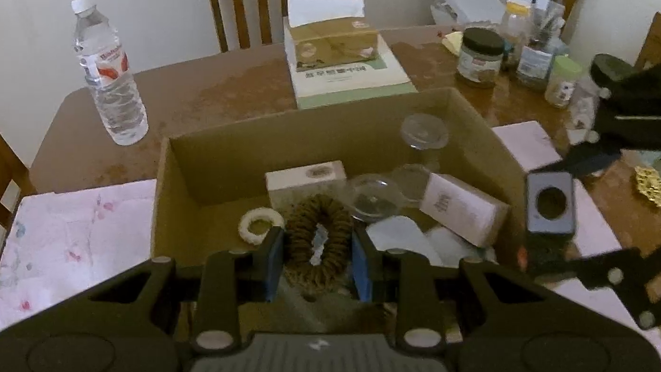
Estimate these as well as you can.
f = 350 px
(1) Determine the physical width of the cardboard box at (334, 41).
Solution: 71 mm
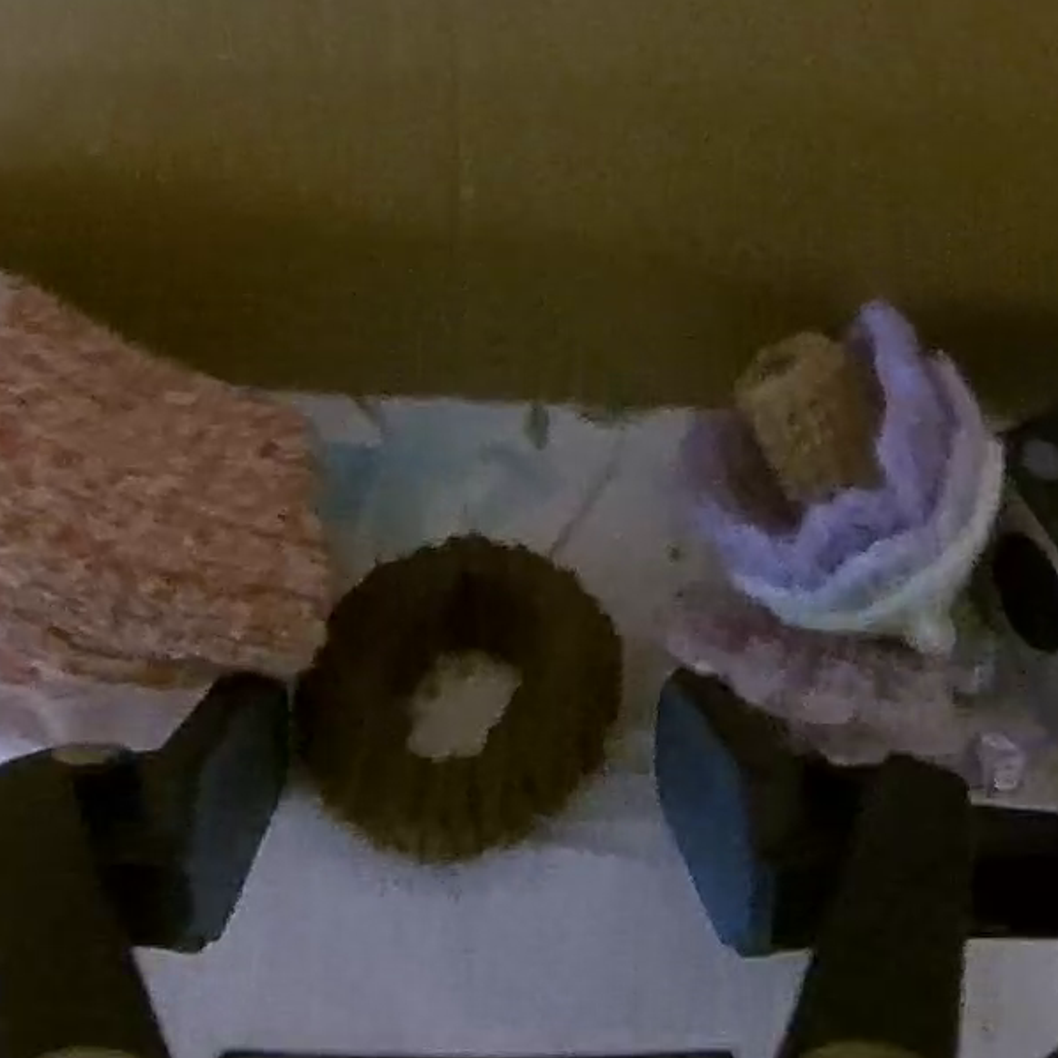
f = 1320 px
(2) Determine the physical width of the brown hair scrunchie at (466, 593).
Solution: 41 mm
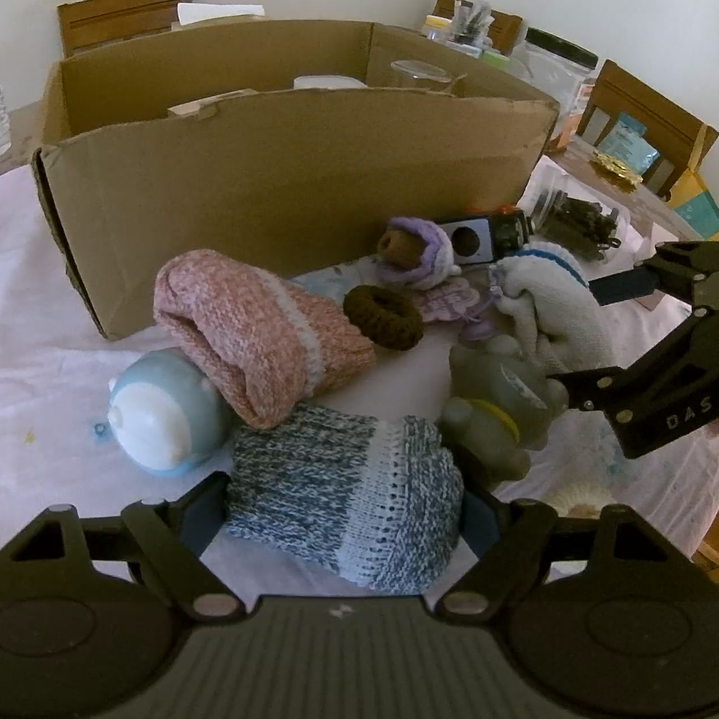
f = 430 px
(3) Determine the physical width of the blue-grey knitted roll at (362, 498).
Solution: 52 mm
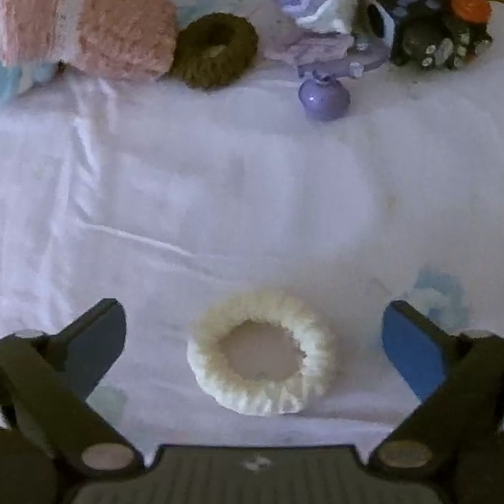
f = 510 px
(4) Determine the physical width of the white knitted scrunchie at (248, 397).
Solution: 45 mm
